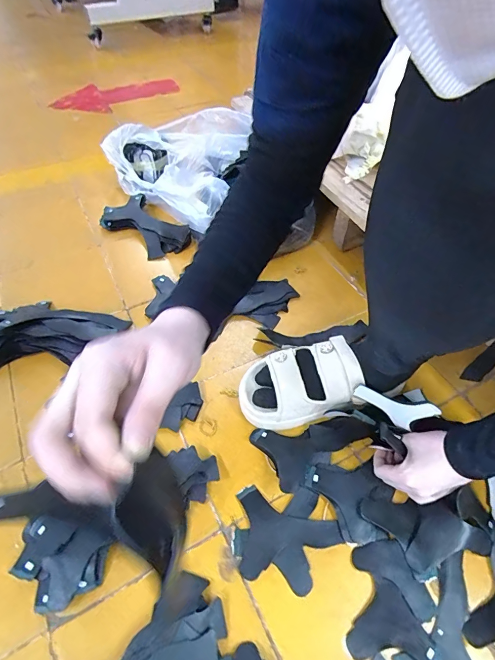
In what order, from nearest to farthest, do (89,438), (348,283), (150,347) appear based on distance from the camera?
(89,438), (150,347), (348,283)

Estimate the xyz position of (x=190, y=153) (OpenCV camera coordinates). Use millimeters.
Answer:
(-127, -390, 797)

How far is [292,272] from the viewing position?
0.709 meters

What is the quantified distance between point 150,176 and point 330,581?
0.862 metres

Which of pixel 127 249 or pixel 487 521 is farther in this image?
pixel 127 249

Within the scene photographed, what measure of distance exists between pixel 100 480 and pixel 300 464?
331 millimetres

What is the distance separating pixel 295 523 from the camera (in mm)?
437

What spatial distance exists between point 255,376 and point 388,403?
0.181m

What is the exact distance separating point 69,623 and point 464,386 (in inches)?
23.29

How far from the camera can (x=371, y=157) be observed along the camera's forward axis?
68.4cm

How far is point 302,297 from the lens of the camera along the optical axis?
665mm

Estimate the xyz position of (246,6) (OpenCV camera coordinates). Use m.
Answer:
(-0.004, -1.787, 1.995)

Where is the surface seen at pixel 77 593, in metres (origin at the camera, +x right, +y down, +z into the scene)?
(-0.182, 0.282, 0.386)

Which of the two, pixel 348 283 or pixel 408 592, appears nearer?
pixel 408 592

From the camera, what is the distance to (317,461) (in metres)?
0.479

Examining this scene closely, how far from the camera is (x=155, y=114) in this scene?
4.048ft

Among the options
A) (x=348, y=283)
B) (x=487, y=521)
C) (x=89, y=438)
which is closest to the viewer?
(x=89, y=438)

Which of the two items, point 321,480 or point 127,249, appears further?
point 127,249

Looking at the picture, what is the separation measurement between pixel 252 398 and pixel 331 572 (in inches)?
8.64

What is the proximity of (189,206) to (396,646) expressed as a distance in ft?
2.386

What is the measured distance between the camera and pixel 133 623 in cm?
37.9

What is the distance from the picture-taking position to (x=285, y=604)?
0.390 metres

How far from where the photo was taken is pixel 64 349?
1.891 ft
